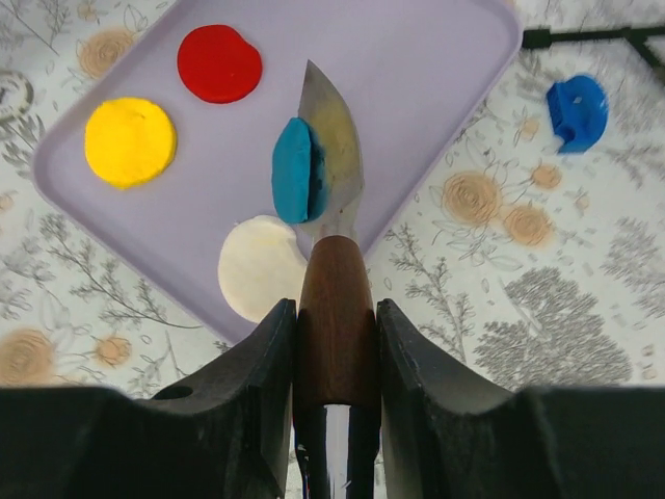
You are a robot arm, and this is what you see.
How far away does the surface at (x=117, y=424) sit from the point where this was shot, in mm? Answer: 34
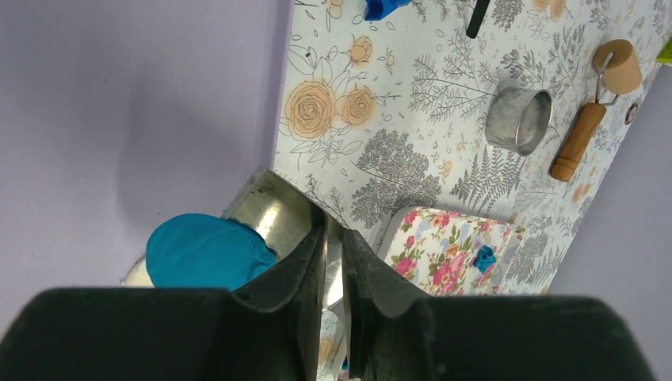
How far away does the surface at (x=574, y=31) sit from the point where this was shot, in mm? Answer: 404
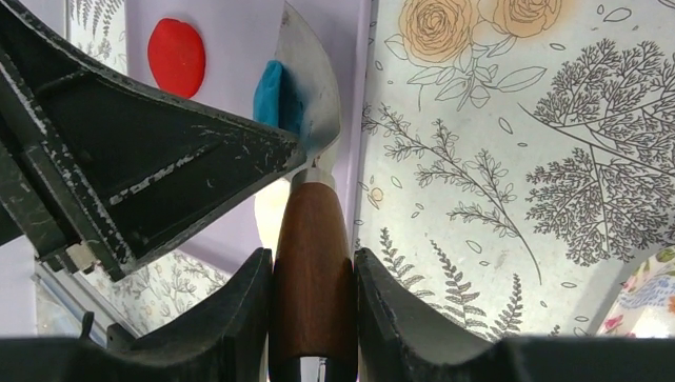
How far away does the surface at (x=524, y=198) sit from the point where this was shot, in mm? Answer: 207
